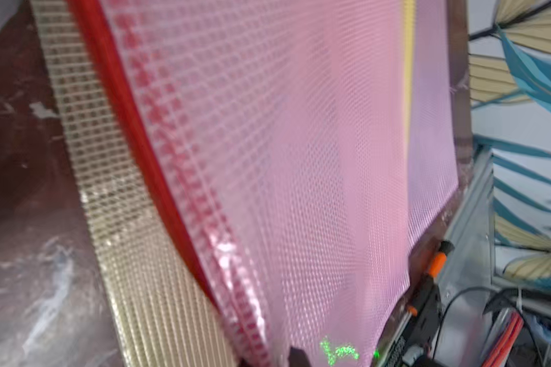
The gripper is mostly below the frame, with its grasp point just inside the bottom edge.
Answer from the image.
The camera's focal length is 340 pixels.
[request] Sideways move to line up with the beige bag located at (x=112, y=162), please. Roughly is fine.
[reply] 6 centimeters left, more or less.
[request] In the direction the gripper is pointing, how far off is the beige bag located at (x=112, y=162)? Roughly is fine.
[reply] 5 centimeters from the fingertips.
